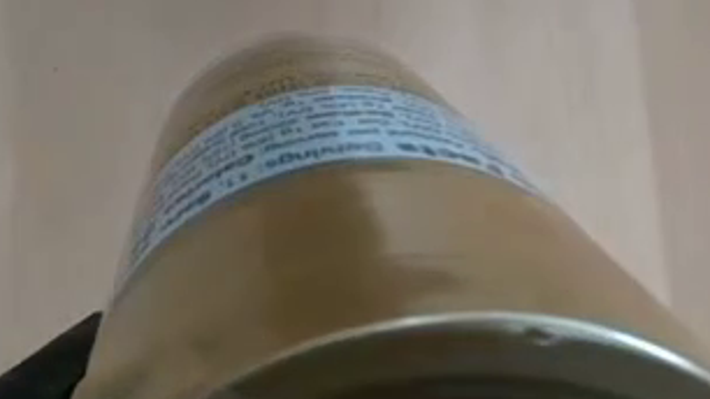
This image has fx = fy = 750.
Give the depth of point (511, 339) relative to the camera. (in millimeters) 56 millimeters.
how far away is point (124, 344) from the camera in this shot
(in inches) I'd estimate 2.7 inches.
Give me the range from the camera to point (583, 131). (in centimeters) 22.4 centimeters or so.
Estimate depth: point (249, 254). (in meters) 0.068 meters.
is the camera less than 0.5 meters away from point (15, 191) yes
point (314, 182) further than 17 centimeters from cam no
